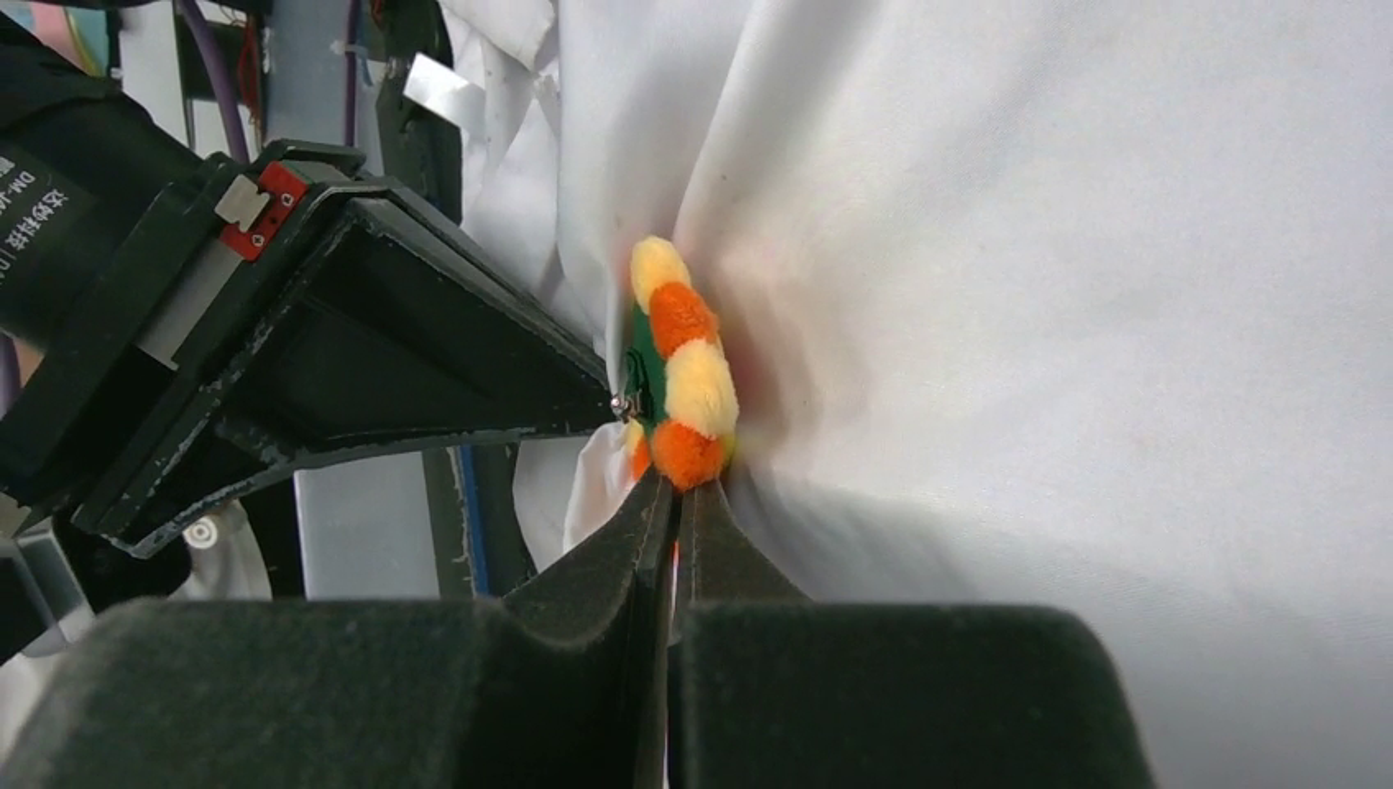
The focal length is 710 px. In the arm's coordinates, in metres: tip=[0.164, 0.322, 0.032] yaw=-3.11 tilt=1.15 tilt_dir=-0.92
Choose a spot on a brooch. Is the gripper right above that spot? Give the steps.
Brooch: pixel (682, 387)
Where the gripper would land: (743, 473)
Gap right in the picture ≈ 0.013 m (as if seen from straight overhead; perspective puts the point's pixel left of the landing spot)
Gap up in the picture ≈ 0.020 m
Picture right, in the arm's axes = (cos(yaw), sin(yaw)) = (cos(-3.11), sin(-3.11)) = (-1.000, -0.032)
Picture up, in the arm's axes = (-sin(yaw), cos(yaw)) = (0.032, -1.000)
Move = gap right · picture right + gap up · picture up = 0.013 · (-1.000, -0.032) + 0.020 · (0.032, -1.000) = (-0.012, -0.020) m
Target = tip + move = (0.164, 0.322) + (-0.012, -0.020) = (0.152, 0.302) m
Distance to move = √((-0.012)² + (-0.020)²) = 0.023 m
Lined up (within 0.02 m)? 0.023 ≥ 0.02, so no
